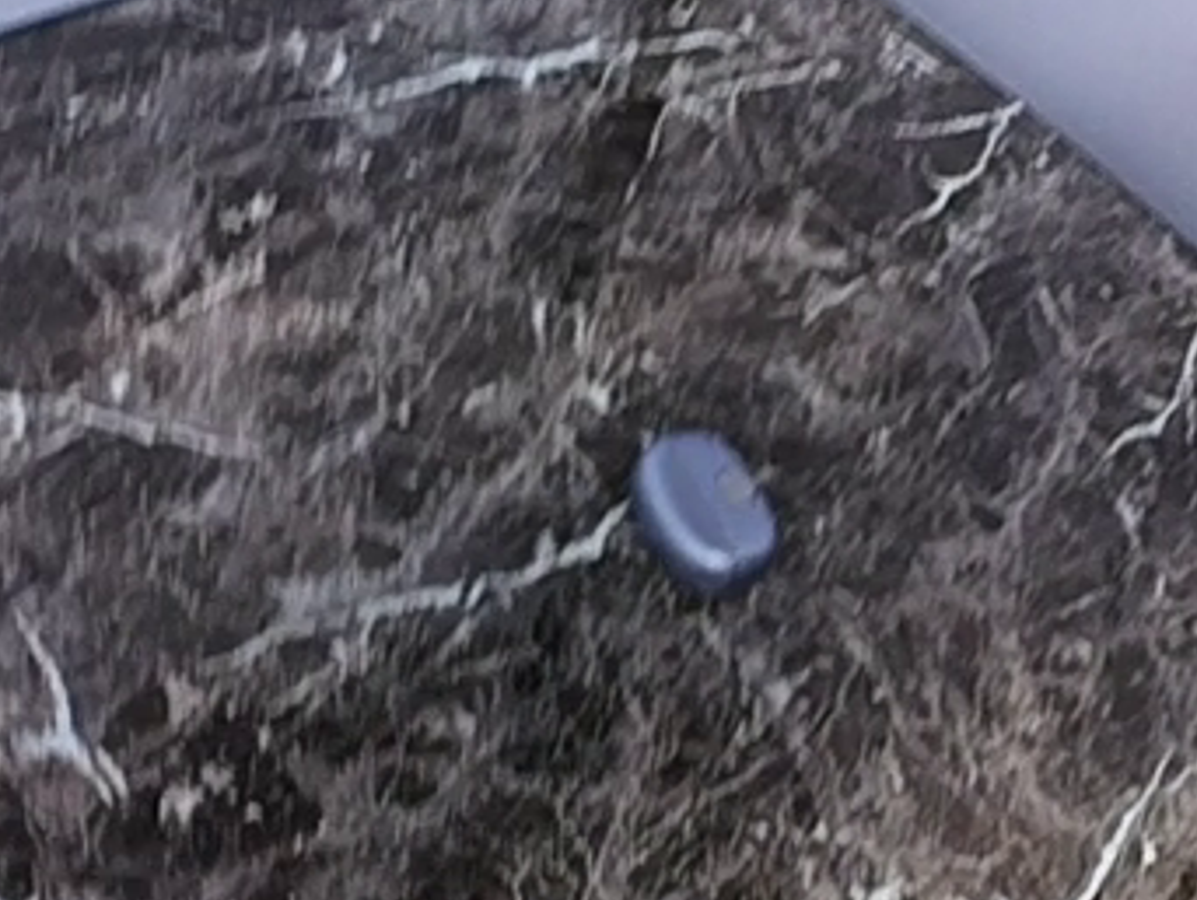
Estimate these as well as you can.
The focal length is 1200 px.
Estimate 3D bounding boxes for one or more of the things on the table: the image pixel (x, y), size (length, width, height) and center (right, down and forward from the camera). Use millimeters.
- blue oval object: [698, 506], [58, 42, 28], [35, 26, 429] mm

